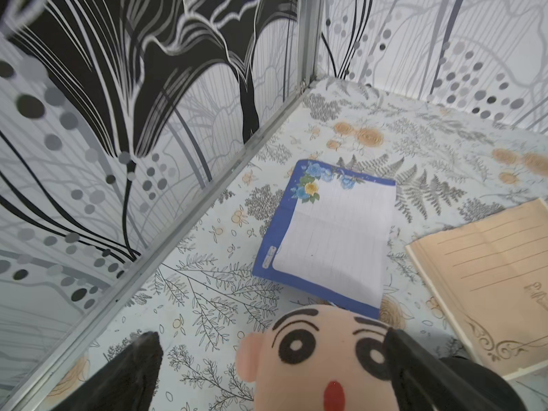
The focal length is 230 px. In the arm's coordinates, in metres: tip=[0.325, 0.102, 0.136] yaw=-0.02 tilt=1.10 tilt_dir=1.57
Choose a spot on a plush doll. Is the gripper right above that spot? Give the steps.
Plush doll: at (320, 373)
Spot straight below the gripper: (272, 357)
Gap right in the picture ≈ 0.027 m
Gap up in the picture ≈ -0.008 m
Picture right, in the arm's axes = (cos(yaw), sin(yaw)) = (cos(-0.02), sin(-0.02)) = (1.000, -0.020)
Picture up, in the arm's axes = (-sin(yaw), cos(yaw)) = (0.020, 1.000)
Move = gap right × picture right + gap up × picture up = 0.027 × (1.000, -0.020) + (-0.008) × (0.020, 1.000) = (0.027, -0.009) m
Goal = tip + move = (0.325, 0.102) + (0.027, -0.009) = (0.352, 0.093) m
Length of the move = √(0.027² + (-0.009)²) = 0.028 m
Lined up (within 0.02 m)? 0.028 ≥ 0.02, so no
